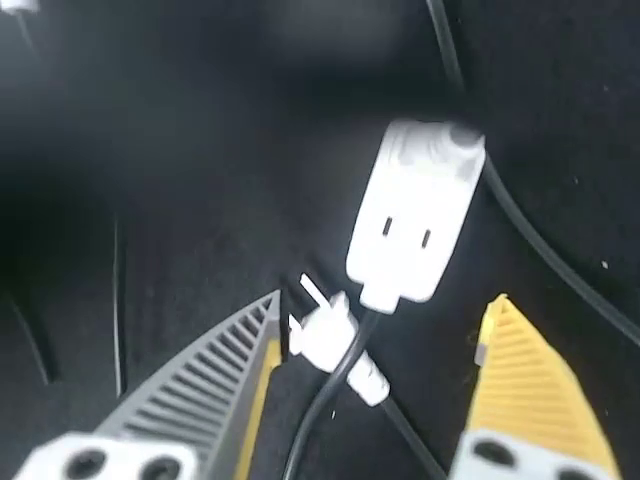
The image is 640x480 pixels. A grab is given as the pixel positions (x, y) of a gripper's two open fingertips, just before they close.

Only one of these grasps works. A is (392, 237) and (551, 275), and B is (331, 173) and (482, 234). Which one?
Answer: B

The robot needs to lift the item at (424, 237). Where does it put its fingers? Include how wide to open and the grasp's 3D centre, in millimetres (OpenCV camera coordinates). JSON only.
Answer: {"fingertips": [[325, 192], [481, 237]], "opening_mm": 53, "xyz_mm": [30, -7, 148]}

